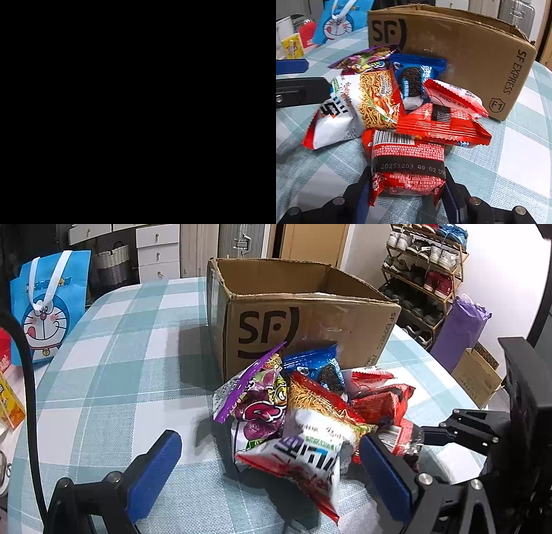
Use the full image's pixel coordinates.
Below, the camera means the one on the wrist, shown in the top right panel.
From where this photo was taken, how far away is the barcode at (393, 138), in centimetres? 11.9 centimetres
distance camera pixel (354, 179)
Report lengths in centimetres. 13.9 centimetres
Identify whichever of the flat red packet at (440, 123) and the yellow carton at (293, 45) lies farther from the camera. The yellow carton
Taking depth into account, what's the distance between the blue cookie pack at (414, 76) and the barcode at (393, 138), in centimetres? 8.8 centimetres
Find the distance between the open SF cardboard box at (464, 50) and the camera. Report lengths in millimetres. 171 millimetres
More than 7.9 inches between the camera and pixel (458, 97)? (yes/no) No
